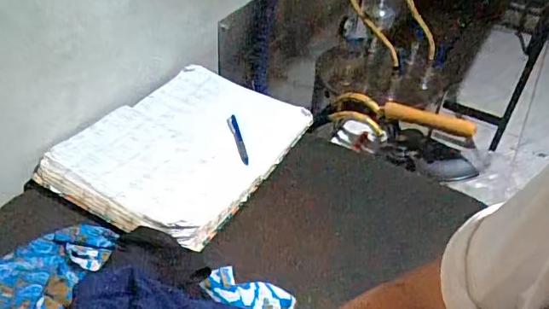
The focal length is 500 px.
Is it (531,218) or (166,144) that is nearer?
(531,218)

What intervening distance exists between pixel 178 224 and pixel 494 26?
2.228m

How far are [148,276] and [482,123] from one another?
1.649 metres

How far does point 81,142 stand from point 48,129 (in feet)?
0.186

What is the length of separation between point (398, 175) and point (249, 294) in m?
0.401

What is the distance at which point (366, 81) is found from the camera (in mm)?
1686

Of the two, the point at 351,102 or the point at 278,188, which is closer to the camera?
the point at 278,188

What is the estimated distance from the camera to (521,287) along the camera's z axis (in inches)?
11.66

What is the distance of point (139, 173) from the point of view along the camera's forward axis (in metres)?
0.828

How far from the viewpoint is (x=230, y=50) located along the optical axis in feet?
4.366

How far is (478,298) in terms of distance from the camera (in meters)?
0.324

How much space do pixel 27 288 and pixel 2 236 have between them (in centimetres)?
25.6

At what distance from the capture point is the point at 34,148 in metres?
0.827

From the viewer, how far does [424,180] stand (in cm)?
91.5

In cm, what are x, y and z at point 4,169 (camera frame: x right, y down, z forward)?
(-42.5, 2.4, 78.8)

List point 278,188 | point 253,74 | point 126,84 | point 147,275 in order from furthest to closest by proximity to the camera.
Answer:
1. point 253,74
2. point 126,84
3. point 278,188
4. point 147,275

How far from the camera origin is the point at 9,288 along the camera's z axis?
1.964 feet

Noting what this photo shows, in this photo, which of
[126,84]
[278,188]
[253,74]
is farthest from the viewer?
[253,74]

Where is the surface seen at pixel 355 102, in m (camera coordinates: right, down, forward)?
(0.168, -0.106, 1.031)

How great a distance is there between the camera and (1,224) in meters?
0.796

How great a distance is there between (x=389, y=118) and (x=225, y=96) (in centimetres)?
33.8

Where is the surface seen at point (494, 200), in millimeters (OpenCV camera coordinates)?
(413, 86, 942)

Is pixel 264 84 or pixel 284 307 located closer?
pixel 284 307
